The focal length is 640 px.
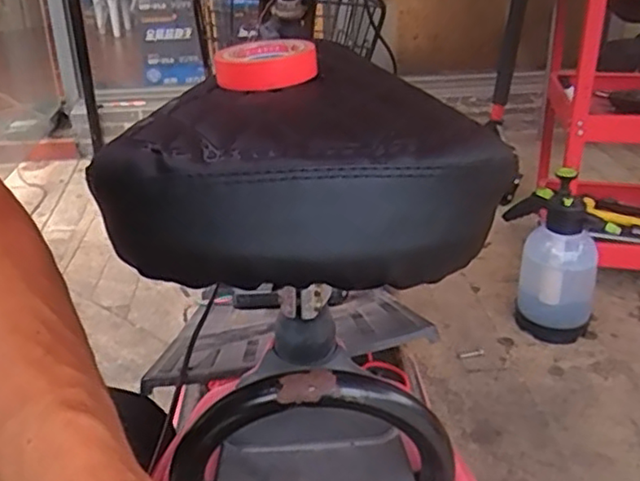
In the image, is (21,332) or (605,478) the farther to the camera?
(605,478)

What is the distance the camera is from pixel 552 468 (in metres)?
1.063

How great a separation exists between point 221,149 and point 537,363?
113.2 centimetres

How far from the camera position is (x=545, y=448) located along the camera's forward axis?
109.0cm

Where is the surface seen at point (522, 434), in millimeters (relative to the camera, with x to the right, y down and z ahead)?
(336, 320, 1109)

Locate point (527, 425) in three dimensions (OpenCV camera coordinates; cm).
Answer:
(35.1, 31.0, 113.0)

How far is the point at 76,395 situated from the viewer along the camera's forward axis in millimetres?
258

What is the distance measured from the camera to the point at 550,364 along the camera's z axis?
126.0cm

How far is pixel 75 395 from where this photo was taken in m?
0.258

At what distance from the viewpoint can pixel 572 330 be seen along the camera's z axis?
1316 mm

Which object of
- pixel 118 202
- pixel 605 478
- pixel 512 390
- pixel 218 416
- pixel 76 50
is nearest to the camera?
pixel 118 202

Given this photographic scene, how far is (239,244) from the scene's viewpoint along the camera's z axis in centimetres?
26.3

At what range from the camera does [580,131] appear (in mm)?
1313

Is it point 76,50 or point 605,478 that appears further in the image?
point 76,50

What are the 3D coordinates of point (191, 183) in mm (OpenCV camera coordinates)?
(-54, -24, 263)

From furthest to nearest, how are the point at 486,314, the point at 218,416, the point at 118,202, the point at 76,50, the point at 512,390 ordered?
the point at 76,50
the point at 486,314
the point at 512,390
the point at 218,416
the point at 118,202

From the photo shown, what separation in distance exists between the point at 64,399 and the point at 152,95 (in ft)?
6.337

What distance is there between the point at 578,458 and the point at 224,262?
991 millimetres

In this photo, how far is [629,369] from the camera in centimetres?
126.9

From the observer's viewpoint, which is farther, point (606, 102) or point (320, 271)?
point (606, 102)

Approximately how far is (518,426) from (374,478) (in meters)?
0.832

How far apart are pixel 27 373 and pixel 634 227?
1.590m

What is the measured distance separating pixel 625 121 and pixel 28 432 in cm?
131.6
